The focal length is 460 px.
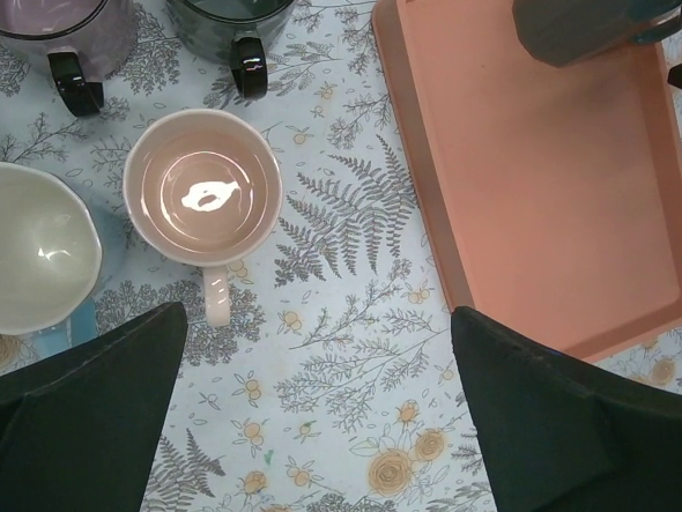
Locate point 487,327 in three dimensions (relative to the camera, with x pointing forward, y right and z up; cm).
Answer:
(12.2, 3.9, -1.9)

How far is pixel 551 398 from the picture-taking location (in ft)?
0.284

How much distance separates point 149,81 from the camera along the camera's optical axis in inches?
12.49

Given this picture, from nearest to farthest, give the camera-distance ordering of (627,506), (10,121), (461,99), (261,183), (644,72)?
1. (627,506)
2. (261,183)
3. (10,121)
4. (461,99)
5. (644,72)

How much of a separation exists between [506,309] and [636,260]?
0.140 metres

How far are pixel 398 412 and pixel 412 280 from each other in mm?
114

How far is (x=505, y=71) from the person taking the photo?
0.375m

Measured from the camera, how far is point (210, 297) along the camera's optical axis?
271 millimetres

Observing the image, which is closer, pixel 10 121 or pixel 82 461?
pixel 82 461

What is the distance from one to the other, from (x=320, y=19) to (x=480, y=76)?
0.135 meters

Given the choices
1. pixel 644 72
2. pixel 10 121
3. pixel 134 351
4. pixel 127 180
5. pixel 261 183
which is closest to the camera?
pixel 134 351

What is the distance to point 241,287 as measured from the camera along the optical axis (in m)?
0.345

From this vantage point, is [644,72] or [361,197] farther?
[644,72]

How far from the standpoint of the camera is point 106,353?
0.317ft

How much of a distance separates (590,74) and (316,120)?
0.798 ft

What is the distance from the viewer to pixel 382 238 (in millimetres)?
373

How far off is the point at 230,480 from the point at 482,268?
26.7cm

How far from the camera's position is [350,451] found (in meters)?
0.379

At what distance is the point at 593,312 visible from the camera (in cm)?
41.8

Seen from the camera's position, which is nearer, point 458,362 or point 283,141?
point 458,362

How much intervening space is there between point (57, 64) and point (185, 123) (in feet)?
0.239

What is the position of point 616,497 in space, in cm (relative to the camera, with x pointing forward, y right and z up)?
(6.9, 4.1, -3.6)

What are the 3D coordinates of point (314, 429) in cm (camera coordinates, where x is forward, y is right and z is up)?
(36.9, -2.1, -14.2)
